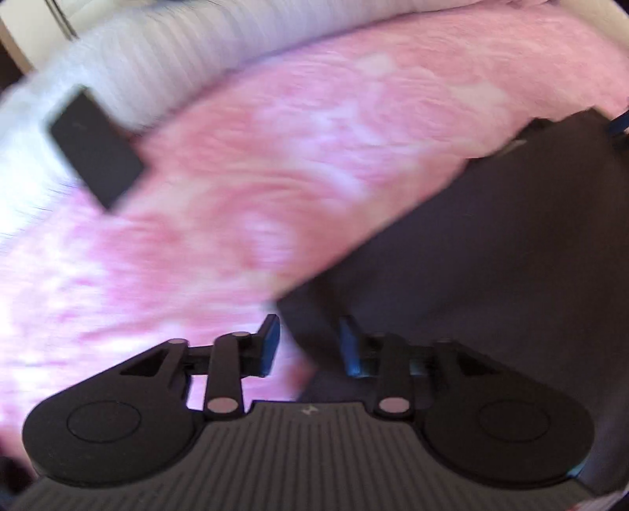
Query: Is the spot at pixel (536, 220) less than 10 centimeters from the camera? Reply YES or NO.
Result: NO.
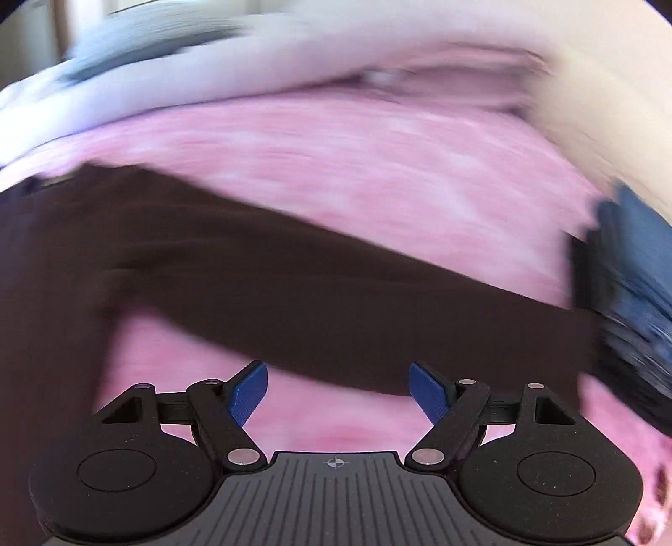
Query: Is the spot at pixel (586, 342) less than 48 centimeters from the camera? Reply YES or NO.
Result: YES.
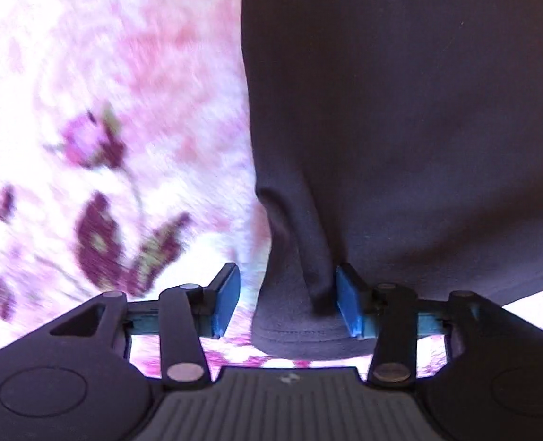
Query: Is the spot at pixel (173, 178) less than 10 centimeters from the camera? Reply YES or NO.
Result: NO.
